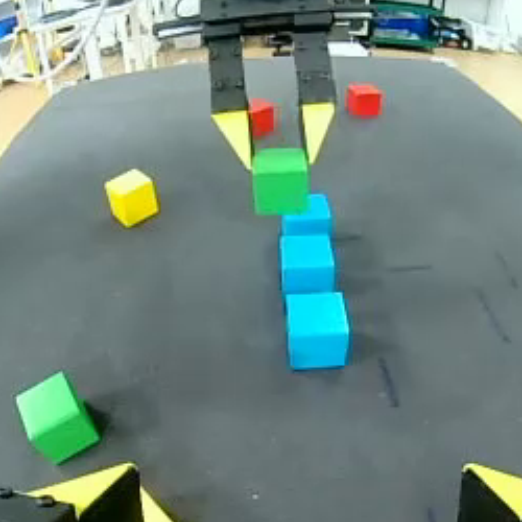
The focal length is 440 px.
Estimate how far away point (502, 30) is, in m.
3.721
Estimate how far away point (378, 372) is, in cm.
24.1
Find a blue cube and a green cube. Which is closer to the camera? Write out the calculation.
Blue cube: pixel (318, 320), depth: about 22.6 cm
Green cube: pixel (59, 426), depth: about 18.0 cm
Compare the depths: 18.0 < 22.6
Answer: green cube
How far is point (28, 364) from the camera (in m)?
0.233
